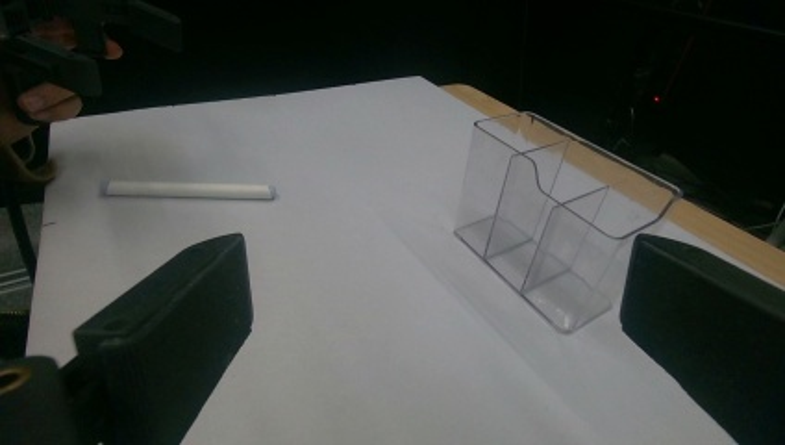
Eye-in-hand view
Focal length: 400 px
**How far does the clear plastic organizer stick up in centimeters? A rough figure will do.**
Its top is 10 cm up.

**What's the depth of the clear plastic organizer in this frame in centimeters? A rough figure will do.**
It's about 26 cm away.

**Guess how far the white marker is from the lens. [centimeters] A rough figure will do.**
Estimated at 35 cm.

